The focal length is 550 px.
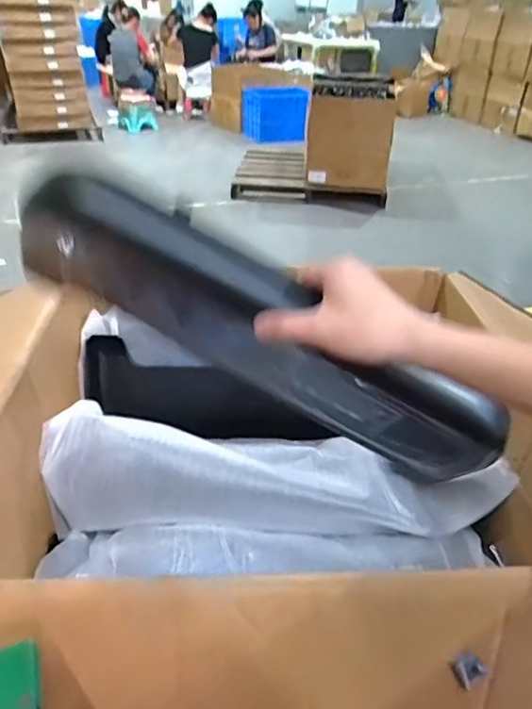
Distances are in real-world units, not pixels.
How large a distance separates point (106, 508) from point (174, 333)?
25.0cm

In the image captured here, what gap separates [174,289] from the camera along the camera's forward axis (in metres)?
0.472

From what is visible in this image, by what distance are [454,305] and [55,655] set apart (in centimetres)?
69.9

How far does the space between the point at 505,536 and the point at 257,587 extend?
384 mm

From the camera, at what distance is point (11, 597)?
39.3 centimetres

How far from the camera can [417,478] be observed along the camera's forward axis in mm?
570

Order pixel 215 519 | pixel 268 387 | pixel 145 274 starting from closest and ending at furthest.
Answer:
pixel 145 274 < pixel 268 387 < pixel 215 519

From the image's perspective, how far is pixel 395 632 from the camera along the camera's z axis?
0.426 m

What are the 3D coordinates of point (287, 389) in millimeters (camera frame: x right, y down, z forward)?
(20, 34, 525)

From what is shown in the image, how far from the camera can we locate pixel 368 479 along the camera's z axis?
2.106 feet

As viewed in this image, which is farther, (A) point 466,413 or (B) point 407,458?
(B) point 407,458

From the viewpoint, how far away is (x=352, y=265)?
42.8 cm

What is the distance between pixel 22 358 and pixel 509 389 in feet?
1.650

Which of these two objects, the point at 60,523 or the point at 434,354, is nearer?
the point at 434,354

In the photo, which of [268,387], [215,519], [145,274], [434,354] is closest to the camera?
[434,354]

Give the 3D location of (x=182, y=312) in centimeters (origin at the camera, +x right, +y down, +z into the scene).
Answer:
(-7.5, -3.7, 49.5)

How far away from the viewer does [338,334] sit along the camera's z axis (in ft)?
1.403

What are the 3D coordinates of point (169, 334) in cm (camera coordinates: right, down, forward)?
(-9.2, -1.9, 52.9)

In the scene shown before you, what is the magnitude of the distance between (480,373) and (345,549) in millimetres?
305

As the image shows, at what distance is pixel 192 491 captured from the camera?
0.630m

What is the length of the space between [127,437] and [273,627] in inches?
11.78

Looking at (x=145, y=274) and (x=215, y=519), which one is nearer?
(x=145, y=274)

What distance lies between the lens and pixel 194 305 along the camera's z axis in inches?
18.87
